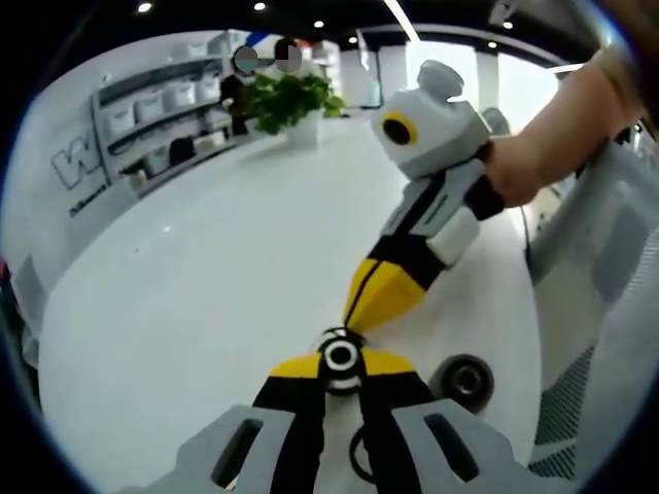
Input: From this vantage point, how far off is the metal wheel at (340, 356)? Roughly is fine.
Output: 12 centimeters
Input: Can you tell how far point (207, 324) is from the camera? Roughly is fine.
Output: 17 centimeters
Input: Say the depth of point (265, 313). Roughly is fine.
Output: 18 centimeters
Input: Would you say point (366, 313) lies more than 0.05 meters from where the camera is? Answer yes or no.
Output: Yes
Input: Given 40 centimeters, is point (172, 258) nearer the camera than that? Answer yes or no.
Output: Yes
